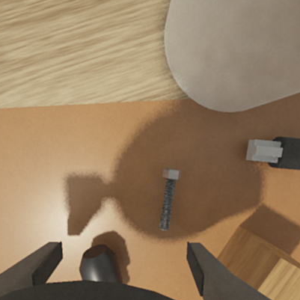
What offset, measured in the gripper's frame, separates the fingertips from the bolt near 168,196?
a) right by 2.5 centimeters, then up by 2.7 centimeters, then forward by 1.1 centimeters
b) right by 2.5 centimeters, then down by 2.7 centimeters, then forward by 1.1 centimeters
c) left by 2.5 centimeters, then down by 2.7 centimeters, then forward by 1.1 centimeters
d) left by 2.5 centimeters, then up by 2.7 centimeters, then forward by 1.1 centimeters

a)

